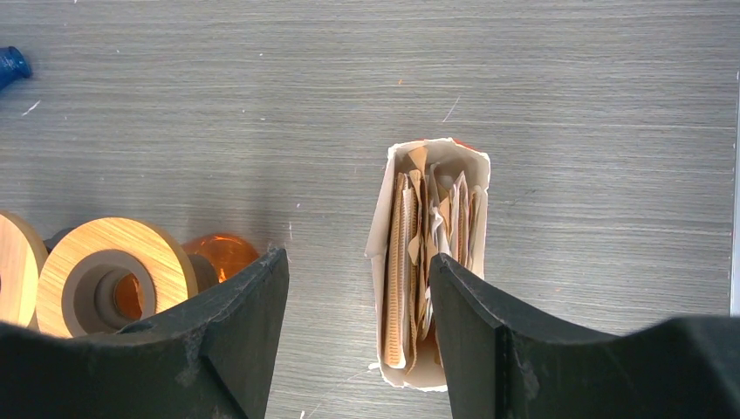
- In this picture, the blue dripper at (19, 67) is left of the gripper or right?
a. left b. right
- a. left
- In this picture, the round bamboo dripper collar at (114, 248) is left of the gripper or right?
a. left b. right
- a. left
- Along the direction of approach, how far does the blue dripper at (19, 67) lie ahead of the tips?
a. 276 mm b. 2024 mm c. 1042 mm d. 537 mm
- a. 276 mm
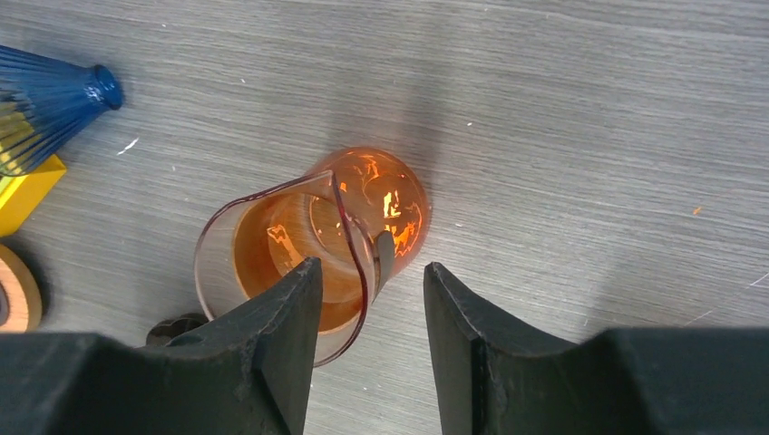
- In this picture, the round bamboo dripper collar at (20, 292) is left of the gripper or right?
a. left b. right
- a. left
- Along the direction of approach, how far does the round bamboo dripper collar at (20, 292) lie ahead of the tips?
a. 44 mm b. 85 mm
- b. 85 mm
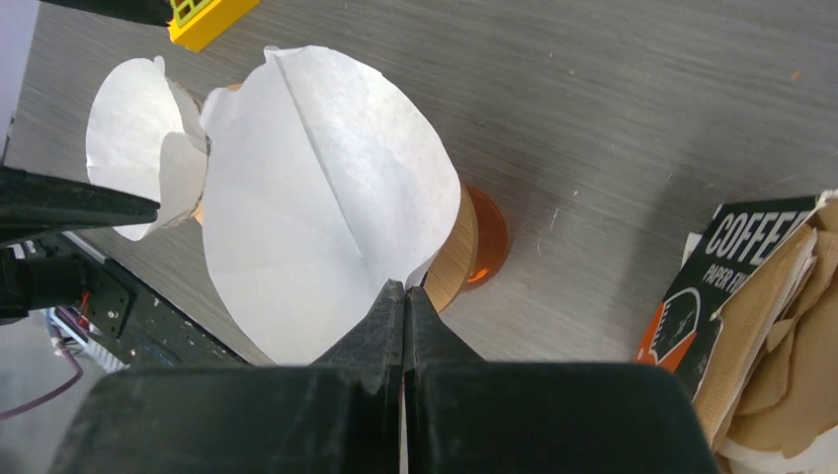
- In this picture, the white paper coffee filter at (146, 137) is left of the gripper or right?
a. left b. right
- a. left
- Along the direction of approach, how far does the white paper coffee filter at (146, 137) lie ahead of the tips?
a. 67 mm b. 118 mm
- b. 118 mm
